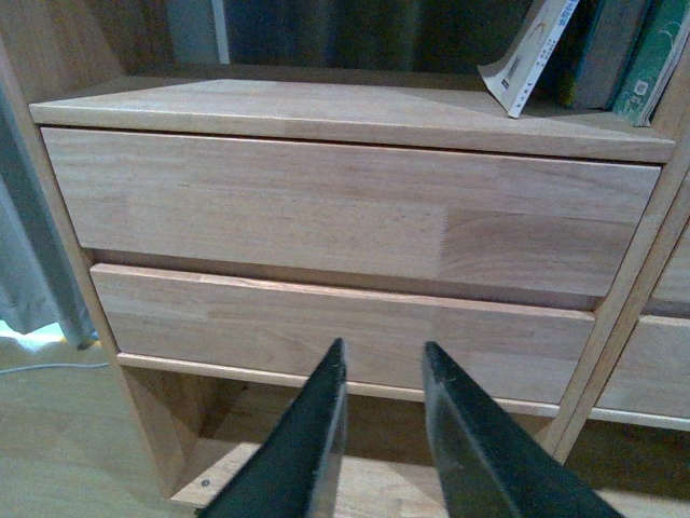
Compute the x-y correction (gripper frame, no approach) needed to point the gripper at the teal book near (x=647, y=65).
It's 25.3 cm right and 3.4 cm up in the gripper's frame.
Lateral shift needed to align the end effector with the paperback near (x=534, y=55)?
15.7 cm right, more or less.
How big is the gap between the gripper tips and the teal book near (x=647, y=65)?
41.4 cm in a straight line.
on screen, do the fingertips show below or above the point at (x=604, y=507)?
In the photo, the fingertips are above the point at (x=604, y=507).
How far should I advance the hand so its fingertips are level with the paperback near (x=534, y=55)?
33.5 cm in the pointing direction.
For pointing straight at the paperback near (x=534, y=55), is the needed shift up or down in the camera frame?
The gripper should go up.
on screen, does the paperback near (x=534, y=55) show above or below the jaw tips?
The paperback near (x=534, y=55) appears above the jaw tips in the photo.
